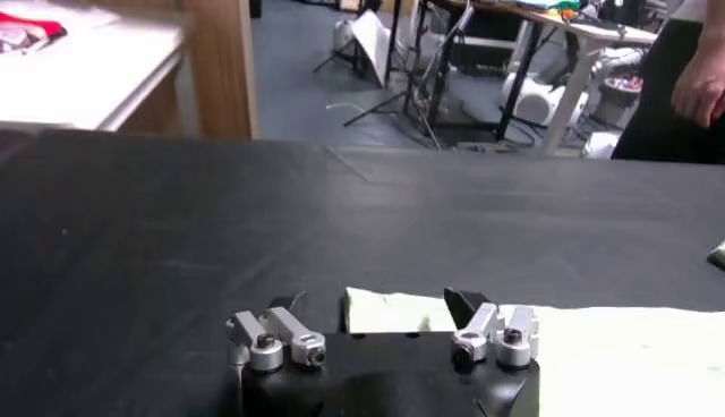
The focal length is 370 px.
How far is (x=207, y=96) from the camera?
906 mm

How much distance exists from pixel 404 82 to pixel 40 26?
9.225 ft

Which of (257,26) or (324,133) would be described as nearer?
(324,133)

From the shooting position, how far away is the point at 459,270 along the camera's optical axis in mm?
269

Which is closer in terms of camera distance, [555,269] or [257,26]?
[555,269]

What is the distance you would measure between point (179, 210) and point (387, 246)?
16.1cm

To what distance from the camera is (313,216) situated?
0.972 ft

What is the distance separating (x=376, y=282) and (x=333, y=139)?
201.5 centimetres

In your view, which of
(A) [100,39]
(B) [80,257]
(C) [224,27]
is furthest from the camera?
(C) [224,27]

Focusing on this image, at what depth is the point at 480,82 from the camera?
340.0 cm

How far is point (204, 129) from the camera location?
96.4cm

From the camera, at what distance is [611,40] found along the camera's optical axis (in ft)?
4.022

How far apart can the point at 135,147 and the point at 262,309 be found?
0.226 m

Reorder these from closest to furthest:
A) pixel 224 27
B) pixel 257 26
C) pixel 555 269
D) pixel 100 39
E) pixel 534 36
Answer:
1. pixel 555 269
2. pixel 100 39
3. pixel 224 27
4. pixel 534 36
5. pixel 257 26

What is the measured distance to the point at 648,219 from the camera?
352 millimetres

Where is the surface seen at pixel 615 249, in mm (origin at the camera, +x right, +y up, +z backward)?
(212, -34, -310)

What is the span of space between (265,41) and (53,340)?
3.982m

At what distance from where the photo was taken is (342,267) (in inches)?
10.11

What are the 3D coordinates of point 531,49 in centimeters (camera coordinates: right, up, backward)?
(94.7, 90.2, -208.2)

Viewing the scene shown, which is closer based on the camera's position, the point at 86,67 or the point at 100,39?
the point at 86,67

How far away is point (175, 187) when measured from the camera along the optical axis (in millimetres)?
303

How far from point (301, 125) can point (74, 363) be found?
7.285ft

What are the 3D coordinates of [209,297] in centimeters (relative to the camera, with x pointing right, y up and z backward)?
(-9.3, -5.3, -22.4)
